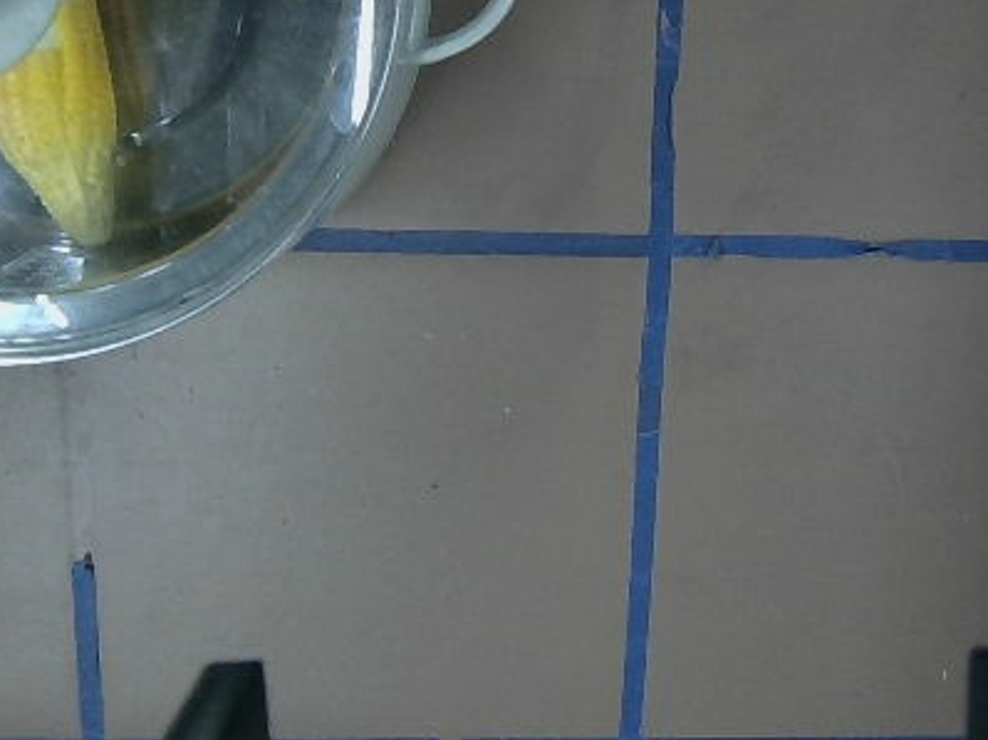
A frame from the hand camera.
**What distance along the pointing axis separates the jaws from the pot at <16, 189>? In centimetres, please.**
Approx. 23.6 cm.

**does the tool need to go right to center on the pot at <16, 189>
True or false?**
false

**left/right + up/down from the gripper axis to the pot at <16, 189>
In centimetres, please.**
Left by 18.6 cm and up by 6.3 cm.

